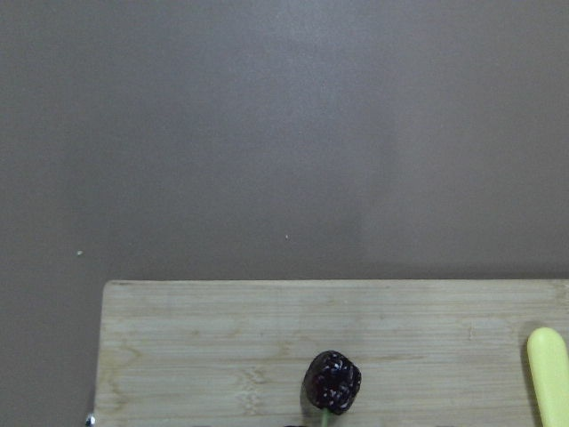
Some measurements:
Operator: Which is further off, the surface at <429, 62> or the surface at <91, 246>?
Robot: surface at <429, 62>
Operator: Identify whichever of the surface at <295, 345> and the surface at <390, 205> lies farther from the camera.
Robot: surface at <390, 205>
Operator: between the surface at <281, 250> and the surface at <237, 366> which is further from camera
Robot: surface at <281, 250>
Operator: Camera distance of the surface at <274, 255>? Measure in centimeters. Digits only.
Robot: 23.0
